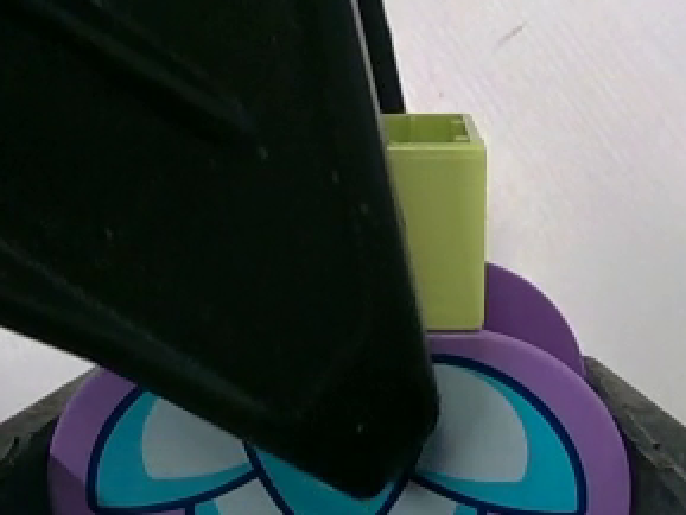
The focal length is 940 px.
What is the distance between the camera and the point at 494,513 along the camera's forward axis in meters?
0.10

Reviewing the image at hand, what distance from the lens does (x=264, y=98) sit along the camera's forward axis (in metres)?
0.07

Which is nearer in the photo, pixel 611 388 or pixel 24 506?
pixel 24 506

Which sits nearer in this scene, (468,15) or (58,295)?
(58,295)

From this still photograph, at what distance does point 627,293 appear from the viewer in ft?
1.31

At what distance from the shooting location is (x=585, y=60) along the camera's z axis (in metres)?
0.42

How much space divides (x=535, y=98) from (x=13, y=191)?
1.223ft

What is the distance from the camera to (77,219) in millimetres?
75

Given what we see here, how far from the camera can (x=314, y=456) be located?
0.08m

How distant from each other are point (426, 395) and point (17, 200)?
0.04 meters

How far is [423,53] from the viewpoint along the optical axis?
0.43 m

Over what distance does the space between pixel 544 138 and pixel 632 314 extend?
0.288 ft

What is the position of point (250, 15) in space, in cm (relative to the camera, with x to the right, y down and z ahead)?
(-0.7, -1.8, 6.9)

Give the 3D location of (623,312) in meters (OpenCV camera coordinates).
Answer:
(0.122, 0.024, 0.399)

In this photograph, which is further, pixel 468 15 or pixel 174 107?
pixel 468 15

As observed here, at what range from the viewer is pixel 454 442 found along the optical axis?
9.5cm

